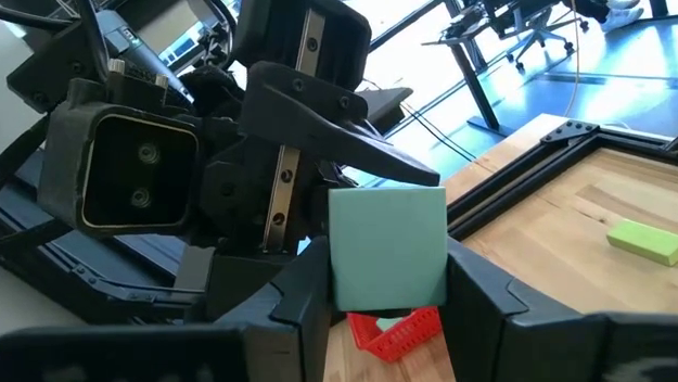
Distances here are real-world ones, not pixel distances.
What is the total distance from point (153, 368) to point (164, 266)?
104.62 inches

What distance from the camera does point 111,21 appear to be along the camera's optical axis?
0.184 meters

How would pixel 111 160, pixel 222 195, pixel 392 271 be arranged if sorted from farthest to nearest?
pixel 222 195
pixel 111 160
pixel 392 271

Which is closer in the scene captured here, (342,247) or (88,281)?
(342,247)

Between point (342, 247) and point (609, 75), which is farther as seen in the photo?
point (609, 75)

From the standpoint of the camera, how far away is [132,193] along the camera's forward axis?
14.1 centimetres

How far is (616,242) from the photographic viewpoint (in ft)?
1.233

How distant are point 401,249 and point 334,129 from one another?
0.200 feet

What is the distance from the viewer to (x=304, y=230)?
0.560 ft

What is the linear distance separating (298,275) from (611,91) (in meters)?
2.827

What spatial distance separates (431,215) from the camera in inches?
3.54

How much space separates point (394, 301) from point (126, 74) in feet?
0.420

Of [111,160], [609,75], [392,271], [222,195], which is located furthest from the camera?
[609,75]

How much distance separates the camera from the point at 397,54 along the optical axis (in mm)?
3390

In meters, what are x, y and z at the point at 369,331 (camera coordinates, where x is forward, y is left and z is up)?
(0.458, -0.040, -0.184)

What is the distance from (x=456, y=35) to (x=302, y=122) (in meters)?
2.552

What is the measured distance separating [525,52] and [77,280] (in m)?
3.813

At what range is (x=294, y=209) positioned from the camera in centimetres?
16.5

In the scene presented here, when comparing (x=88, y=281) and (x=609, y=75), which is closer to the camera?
(x=88, y=281)

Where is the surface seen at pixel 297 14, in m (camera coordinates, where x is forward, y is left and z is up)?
(0.155, 0.018, 0.078)

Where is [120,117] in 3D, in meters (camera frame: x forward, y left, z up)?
(0.132, 0.081, 0.027)

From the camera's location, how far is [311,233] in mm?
175

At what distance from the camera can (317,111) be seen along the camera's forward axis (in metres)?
0.139
